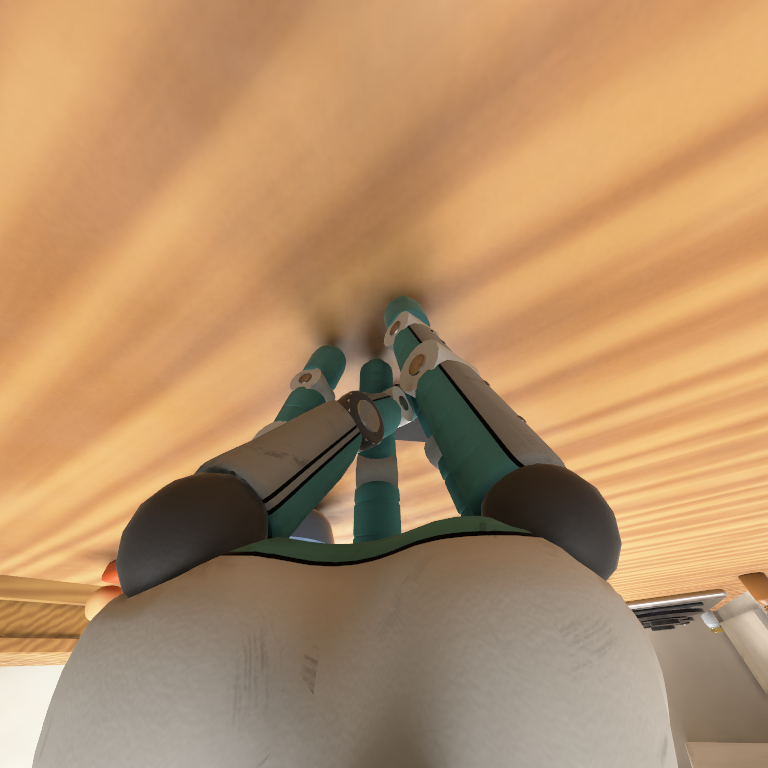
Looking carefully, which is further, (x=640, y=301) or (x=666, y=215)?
(x=640, y=301)

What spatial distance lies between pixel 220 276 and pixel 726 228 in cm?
22.6

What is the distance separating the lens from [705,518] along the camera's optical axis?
1.400 ft

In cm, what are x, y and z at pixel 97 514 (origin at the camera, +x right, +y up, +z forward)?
(-29.2, -13.3, 29.8)

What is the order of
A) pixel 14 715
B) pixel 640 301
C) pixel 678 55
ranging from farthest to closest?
pixel 14 715 → pixel 640 301 → pixel 678 55

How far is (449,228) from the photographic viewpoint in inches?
4.84

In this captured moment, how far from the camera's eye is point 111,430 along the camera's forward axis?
20.4 cm

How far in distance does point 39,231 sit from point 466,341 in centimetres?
19.3

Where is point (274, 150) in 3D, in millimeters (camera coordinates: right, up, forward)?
(-38, 81, 101)

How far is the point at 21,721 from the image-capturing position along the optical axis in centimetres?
152.4

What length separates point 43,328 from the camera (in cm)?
14.5

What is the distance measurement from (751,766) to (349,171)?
3.240 metres

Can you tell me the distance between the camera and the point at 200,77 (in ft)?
0.289

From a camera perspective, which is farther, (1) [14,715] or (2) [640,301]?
(1) [14,715]

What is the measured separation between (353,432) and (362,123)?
0.102m

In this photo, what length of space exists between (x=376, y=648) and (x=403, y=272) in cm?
13.2

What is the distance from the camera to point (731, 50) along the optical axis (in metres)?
0.091

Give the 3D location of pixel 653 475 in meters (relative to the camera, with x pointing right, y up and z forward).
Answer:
(0.286, -0.097, 0.310)

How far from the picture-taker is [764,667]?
5.796ft

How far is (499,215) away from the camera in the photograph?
0.120m

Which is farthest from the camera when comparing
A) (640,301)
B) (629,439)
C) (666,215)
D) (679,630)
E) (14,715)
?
(679,630)

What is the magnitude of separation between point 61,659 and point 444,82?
2.479 m

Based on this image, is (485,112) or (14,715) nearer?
(485,112)
